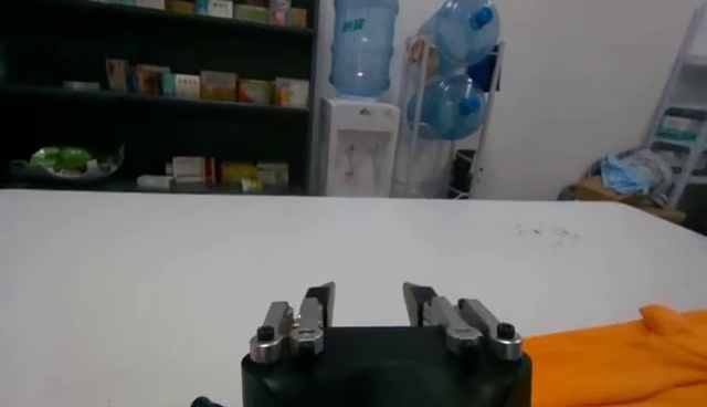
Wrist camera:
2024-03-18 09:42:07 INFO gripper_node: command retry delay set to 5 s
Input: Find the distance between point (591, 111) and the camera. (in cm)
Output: 213.6
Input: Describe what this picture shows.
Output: A robot gripper faces a white table with an orange cloth on it, with a dark shelf of small boxes, a water dispenser and large blue water bottles in the background.
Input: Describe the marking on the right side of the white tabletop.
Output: Small dark smudges
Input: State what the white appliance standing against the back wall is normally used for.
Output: It is used to dispense drinking water.
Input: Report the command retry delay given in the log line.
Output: 5 s
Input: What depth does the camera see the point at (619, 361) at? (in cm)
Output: 31.3
